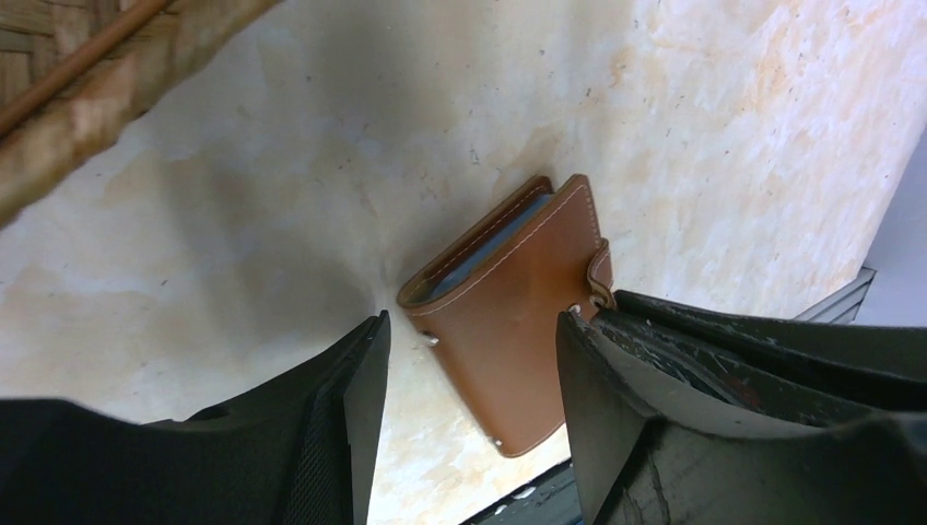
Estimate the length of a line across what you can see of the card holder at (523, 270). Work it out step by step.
Actual span ≈ 7.8 cm
Edges: (452, 380), (608, 250)
Span in pixels = sqrt((608 - 452)^2 + (380 - 250)^2) = 203 px
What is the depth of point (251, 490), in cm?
5.7
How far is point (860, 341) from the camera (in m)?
0.12
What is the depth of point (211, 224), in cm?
11.1
